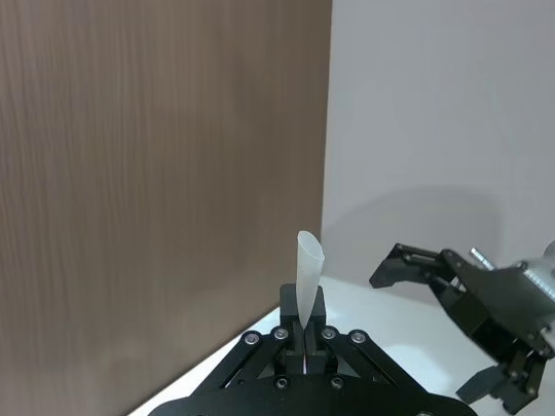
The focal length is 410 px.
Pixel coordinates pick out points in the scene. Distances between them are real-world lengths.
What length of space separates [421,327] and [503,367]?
1.745 feet

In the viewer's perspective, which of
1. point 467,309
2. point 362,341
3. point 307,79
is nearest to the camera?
point 362,341

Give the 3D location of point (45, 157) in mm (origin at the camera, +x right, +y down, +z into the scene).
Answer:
(-206, -45, 362)

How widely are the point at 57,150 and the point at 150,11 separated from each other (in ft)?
0.584

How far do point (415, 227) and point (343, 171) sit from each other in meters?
0.180

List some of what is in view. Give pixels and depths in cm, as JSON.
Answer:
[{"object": "straw", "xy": [308, 267], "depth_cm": 16.0}]

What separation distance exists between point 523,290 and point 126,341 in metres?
0.414

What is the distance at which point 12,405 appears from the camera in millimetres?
375

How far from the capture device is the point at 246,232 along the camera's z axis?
64.5cm

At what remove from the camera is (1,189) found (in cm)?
33.5

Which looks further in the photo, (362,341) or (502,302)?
(502,302)

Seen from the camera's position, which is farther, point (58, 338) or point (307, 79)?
point (307, 79)

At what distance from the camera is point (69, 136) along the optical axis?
0.376 metres

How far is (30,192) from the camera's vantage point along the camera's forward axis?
0.356m

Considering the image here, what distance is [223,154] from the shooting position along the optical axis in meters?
0.565

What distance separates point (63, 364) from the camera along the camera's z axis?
0.412 meters

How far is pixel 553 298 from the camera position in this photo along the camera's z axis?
0.292 m

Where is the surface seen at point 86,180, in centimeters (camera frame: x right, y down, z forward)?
(-18.7, -2.7, 39.9)
